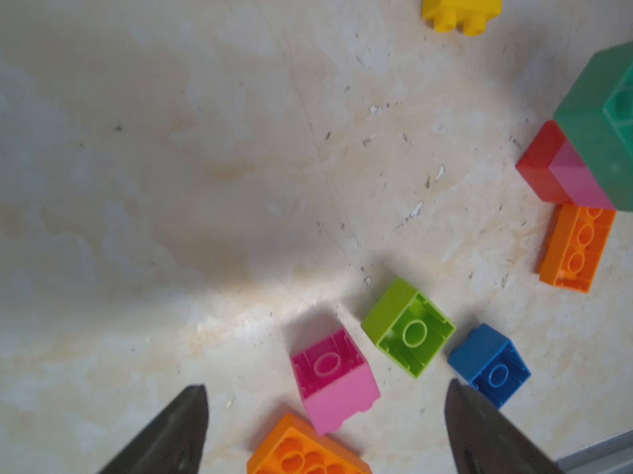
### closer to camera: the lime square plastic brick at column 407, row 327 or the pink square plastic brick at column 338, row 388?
The pink square plastic brick

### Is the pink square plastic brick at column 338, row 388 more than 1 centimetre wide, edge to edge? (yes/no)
Yes

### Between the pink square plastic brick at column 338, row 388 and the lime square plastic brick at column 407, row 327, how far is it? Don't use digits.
Five centimetres

